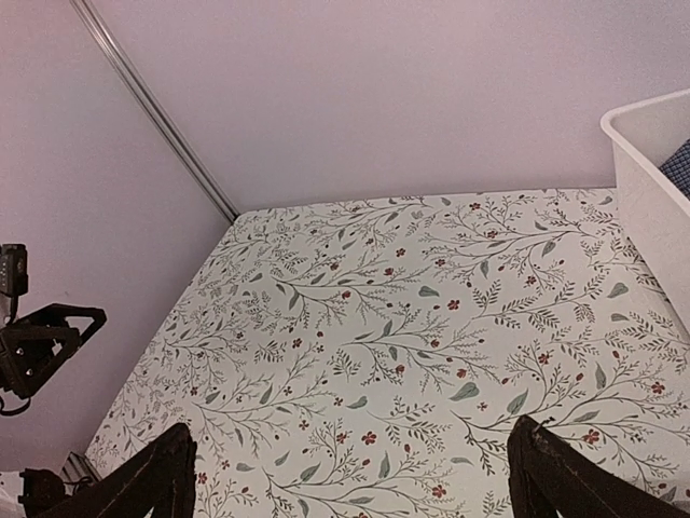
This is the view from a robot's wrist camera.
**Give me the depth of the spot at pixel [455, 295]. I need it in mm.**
Around 474 mm.

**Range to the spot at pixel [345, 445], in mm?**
392 mm, roughly.

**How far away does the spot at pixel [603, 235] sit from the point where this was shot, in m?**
It's about 0.422 m away.

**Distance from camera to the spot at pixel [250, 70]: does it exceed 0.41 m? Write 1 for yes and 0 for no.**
1

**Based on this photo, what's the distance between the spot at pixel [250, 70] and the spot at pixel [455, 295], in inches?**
Approximately 20.3 in.

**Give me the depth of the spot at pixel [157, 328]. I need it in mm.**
781 mm from the camera.

